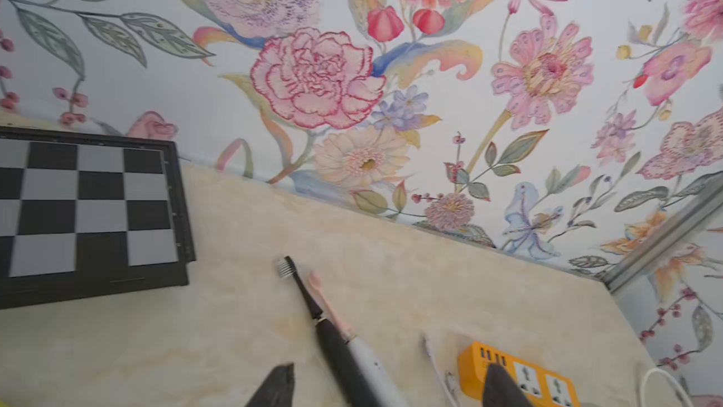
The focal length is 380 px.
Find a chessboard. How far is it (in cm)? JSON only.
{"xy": [6, 216], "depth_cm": 29.3}
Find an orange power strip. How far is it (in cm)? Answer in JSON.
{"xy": [549, 388], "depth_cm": 46.0}
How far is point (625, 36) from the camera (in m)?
0.51
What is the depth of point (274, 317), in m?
0.39
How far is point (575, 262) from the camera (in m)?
0.81
